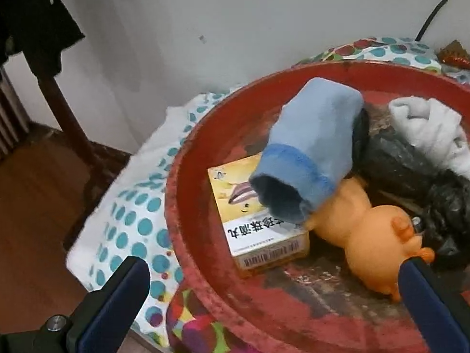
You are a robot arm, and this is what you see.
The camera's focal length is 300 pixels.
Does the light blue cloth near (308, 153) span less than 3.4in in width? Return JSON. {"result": true}
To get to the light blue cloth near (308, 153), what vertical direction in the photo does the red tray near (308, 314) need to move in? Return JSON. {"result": "up"}
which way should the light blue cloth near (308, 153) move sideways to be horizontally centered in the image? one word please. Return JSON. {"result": "left"}
